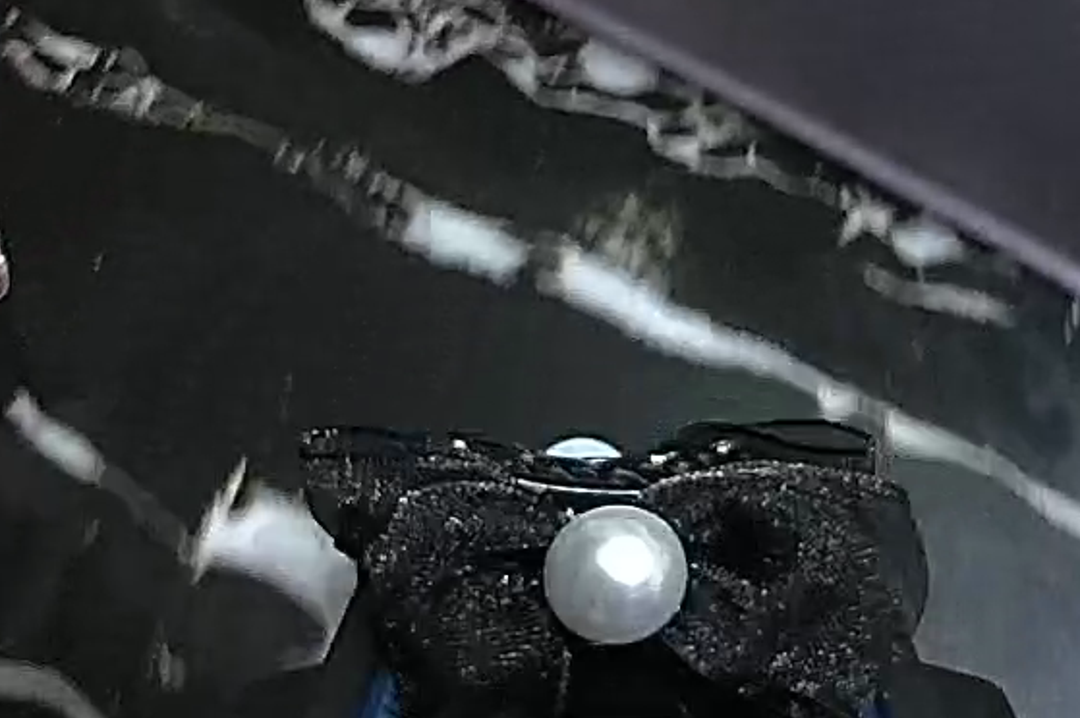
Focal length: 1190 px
Give me the depth of the pearl located at [621, 568]. Report lengths in cm. A rough figure will do. Write numbers in words. nine centimetres
Width of the pearl located at [621, 568] greater than 3 centimetres? Yes or no? no
